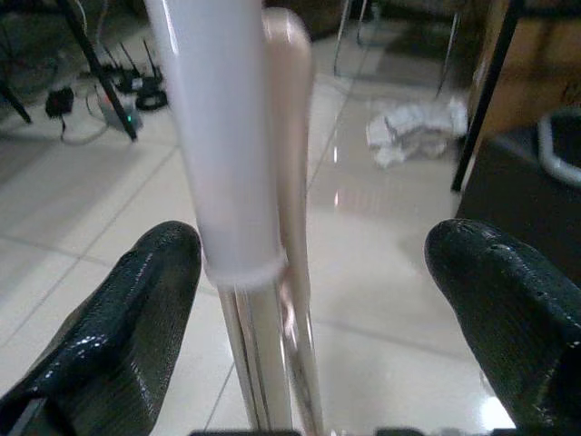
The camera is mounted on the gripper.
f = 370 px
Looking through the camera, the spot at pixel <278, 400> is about 151 millimetres away.
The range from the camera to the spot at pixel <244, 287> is 98 millimetres.
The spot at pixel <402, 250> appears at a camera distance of 909 millimetres.
